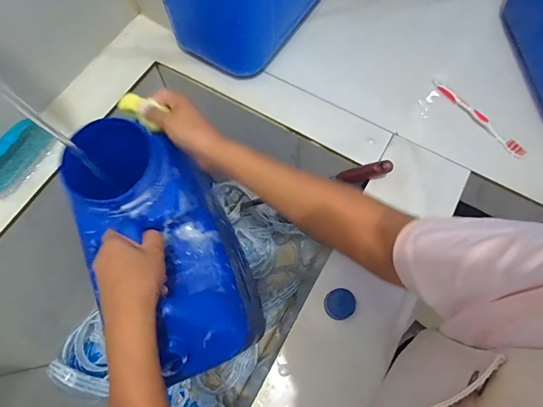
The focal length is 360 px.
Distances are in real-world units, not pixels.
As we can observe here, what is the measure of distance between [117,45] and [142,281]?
0.444 metres

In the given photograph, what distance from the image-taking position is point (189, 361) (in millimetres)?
390

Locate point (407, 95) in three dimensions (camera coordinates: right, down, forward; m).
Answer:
(0.258, -0.204, 0.673)

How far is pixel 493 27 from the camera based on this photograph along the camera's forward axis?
60.4 cm

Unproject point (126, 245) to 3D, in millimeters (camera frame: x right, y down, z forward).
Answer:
(-147, 43, 376)

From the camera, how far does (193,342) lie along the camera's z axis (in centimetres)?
39.2

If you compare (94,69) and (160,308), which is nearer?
(160,308)

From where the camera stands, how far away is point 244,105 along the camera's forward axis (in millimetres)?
579

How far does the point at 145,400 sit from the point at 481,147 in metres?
0.570

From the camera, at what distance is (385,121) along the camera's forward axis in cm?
69.7

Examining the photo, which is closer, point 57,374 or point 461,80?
point 461,80

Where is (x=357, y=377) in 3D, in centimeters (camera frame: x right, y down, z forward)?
(10.2, 20.7, 42.5)

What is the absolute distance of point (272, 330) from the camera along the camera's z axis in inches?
32.91

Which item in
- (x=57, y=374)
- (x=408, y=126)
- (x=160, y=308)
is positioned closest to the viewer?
(x=160, y=308)

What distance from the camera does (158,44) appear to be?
0.633 metres

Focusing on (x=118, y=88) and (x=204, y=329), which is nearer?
(x=204, y=329)

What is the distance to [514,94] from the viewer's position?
22.28 inches

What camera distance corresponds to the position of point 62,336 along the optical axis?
31.32 inches

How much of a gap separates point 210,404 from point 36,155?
0.585 metres

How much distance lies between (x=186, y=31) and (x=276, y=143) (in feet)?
0.720

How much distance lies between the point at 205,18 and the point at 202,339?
1.375ft

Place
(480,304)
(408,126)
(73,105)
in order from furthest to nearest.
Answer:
(408,126)
(73,105)
(480,304)
